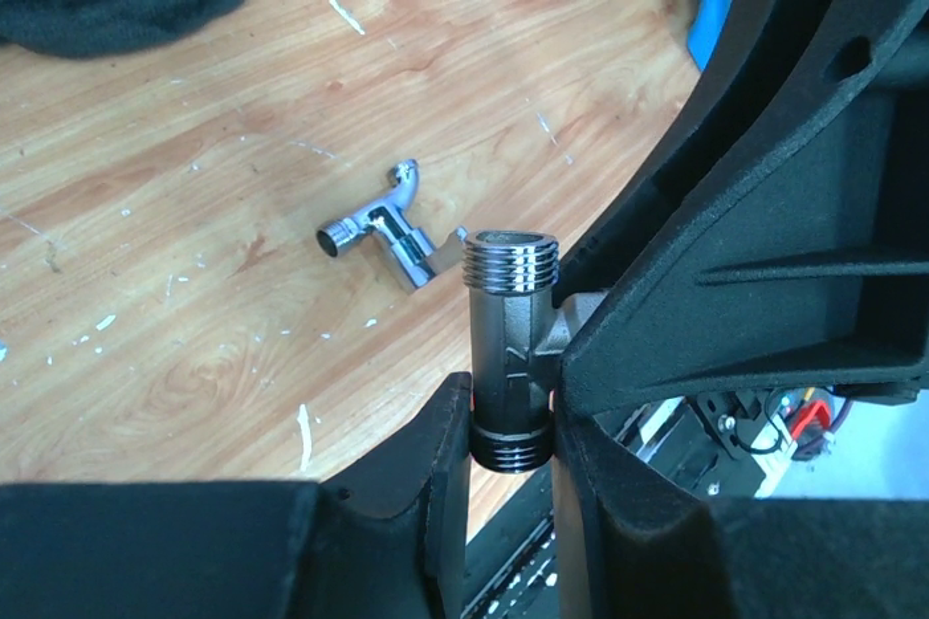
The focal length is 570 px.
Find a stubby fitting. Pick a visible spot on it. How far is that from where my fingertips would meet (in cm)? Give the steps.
Where the fingertips would meet: pixel (515, 395), depth ≈ 14.9 cm
Stubby fitting: pixel (509, 257), depth ≈ 10.8 cm
Forward = object depth − fingertip depth = 10.8 − 14.9 = -4.1 cm
Right of the fingertips ≈ -0.1 cm
Down from the fingertips ≈ -3.1 cm
Distance = √(forward² + right² + down²) = √((-4.1)² + (-0.1)² + (-3.1)²) = 5.1 cm
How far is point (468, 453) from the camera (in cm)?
12.9
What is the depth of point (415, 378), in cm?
33.5
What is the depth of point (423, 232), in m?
0.32
